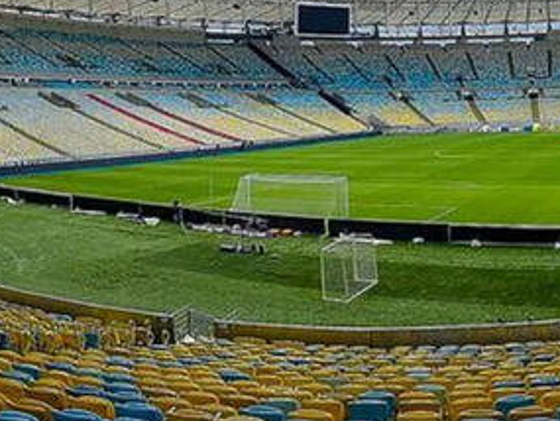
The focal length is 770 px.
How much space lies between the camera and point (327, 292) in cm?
1908

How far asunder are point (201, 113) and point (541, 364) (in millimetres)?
59261

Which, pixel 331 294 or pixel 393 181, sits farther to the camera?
pixel 393 181

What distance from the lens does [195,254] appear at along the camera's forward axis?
24.1m

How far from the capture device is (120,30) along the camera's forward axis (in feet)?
246

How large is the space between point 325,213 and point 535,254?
9.30 m

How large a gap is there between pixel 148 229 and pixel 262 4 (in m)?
47.3

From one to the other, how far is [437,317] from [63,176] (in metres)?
32.8

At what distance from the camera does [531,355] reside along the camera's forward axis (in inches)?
469

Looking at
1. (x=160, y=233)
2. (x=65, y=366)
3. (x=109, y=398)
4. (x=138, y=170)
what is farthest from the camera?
(x=138, y=170)

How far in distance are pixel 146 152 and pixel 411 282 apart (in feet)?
124

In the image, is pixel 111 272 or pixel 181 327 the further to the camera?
pixel 111 272

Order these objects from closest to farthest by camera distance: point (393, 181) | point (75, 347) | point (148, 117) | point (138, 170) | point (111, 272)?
point (75, 347), point (111, 272), point (393, 181), point (138, 170), point (148, 117)

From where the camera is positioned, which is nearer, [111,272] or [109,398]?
[109,398]

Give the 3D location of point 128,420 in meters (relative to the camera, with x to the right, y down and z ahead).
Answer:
(-1.23, 1.74, 6.85)

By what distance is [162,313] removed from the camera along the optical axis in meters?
16.7

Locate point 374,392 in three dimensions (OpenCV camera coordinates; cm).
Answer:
(104, 197, 843)

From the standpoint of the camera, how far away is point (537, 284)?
1833cm

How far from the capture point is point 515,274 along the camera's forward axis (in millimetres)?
19339

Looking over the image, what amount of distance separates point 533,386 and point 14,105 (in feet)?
179

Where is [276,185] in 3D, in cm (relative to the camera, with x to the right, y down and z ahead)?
(-11, -110, 3416)

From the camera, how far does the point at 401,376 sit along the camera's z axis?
32.5 ft

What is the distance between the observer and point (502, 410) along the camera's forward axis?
24.0 feet
